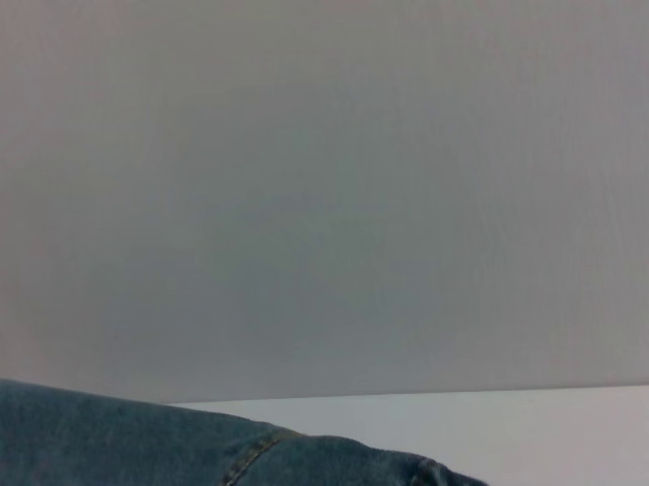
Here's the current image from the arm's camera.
### Give me the direct distance from the grey wall at (x=325, y=203) to the spot at pixel (x=430, y=381).
142 mm

### From the camera, how far is the spot at pixel (x=376, y=356)?
425 mm

### Given 200 mm, is the grey wall at (x=325, y=203) nearer the camera than that? (Y/N)
N

### So how far away from us is the spot at pixel (x=614, y=199) in this picture?
325 mm

### Between the spot at pixel (x=557, y=16) and the spot at pixel (x=430, y=381), which is further from where the shot was taken?
the spot at pixel (x=430, y=381)

### Distance from camera to the spot at pixel (x=519, y=436): does it exceed 200 mm? (Y/N)
Y

### Under 200 mm from the camera, the spot at pixel (x=157, y=42)? (Y/N)
N

### Where along the depth axis is the spot at pixel (x=230, y=29), counting from the camera?
356 mm

